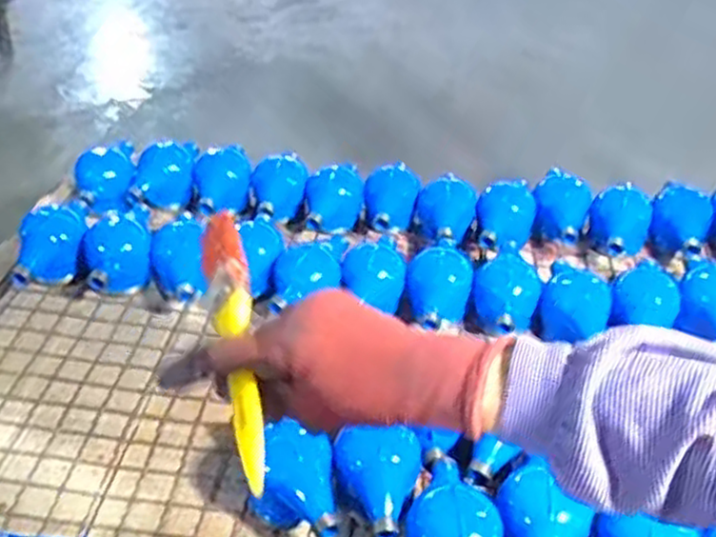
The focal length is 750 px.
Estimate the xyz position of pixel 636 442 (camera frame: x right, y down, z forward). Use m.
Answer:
(0.137, 0.085, 0.370)

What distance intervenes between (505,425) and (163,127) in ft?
5.21

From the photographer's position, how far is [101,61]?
81.30 inches

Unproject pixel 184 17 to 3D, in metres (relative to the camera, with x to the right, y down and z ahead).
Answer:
(-0.503, -0.726, 2.181)

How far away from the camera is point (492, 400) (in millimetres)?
399

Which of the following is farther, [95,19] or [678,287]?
[95,19]

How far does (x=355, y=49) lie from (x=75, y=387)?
1155mm

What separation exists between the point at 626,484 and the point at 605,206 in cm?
72.1

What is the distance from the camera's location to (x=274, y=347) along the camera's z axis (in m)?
0.40

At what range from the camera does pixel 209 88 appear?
1.83 metres

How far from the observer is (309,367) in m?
0.40

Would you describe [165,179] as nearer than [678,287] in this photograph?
No

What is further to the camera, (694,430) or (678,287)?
(678,287)

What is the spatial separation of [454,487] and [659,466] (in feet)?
1.12

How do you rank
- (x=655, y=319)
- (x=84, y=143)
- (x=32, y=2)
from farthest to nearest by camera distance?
(x=32, y=2)
(x=84, y=143)
(x=655, y=319)

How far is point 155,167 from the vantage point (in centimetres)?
109.9

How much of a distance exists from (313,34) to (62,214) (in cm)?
103.5

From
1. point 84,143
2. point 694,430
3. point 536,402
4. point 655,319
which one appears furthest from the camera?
point 84,143

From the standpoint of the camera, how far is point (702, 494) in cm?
36.4

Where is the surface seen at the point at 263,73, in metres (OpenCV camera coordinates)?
(-0.228, -0.468, 1.812)

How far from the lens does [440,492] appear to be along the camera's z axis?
0.68 meters

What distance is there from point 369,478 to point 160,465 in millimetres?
226

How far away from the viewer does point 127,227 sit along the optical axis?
3.177ft
